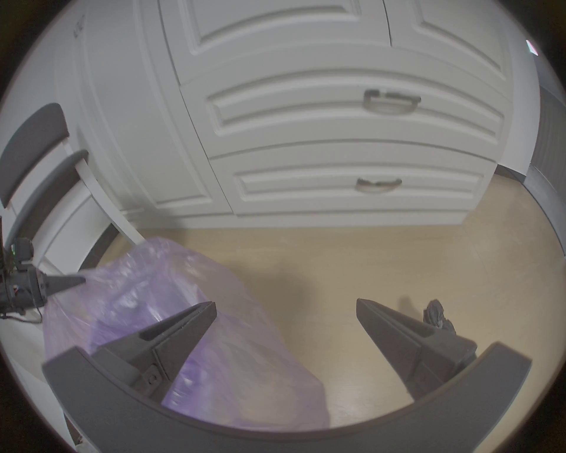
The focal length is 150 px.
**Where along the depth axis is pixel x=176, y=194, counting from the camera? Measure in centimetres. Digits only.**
43.7

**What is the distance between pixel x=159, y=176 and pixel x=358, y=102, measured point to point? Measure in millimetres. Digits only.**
560

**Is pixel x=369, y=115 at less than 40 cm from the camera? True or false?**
true

